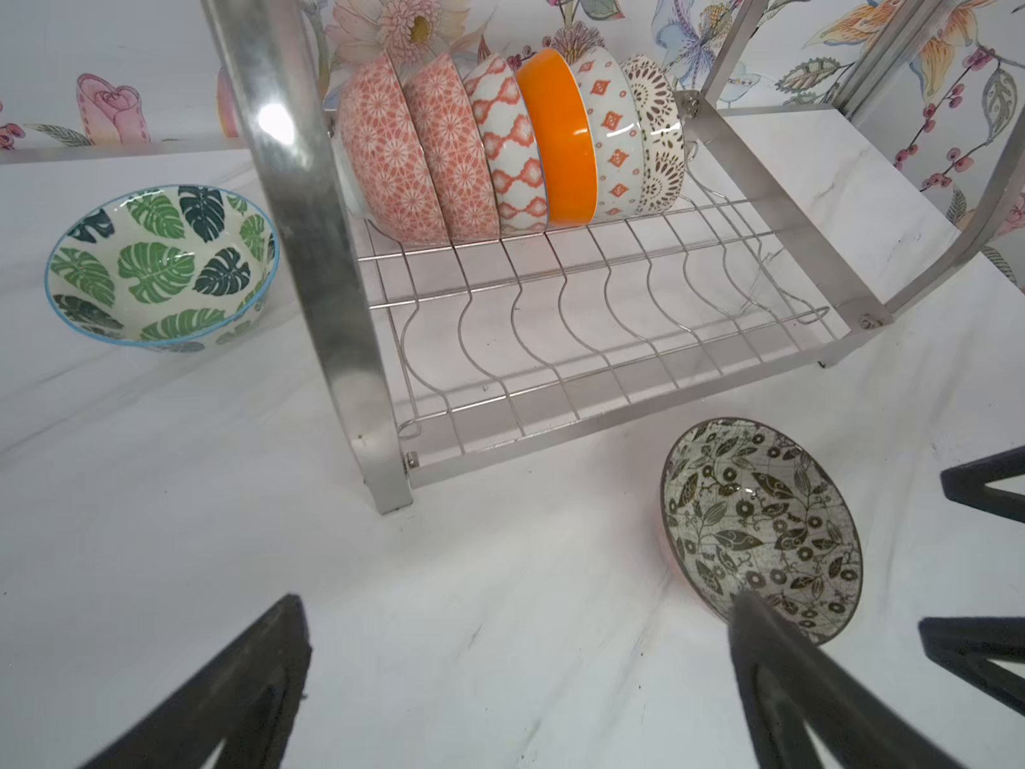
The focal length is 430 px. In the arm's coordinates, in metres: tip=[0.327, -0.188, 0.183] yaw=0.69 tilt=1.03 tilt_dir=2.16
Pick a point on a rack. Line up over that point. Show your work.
Rack: pixel (304, 267)
Where the gripper would land: (471, 642)
Gap right in the picture: about -0.067 m
Gap up in the picture: about 0.087 m
Picture right, in the arm's axes = (cos(yaw), sin(yaw)) = (cos(0.69), sin(0.69)) = (0.771, 0.637)
Picture up, in the arm's axes = (-sin(yaw), cos(yaw)) = (-0.637, 0.771)
Move = gap right * picture right + gap up * picture up = -0.067 * (0.771, 0.637) + 0.087 * (-0.637, 0.771) = (-0.107, 0.024) m
Target = tip + move = (0.327, -0.188) + (-0.107, 0.024) = (0.220, -0.164) m
Length of the move = sqrt((-0.107)^2 + 0.024^2) = 0.110 m
Already lined up (within 0.02 m)? 0.110 >= 0.02, so no
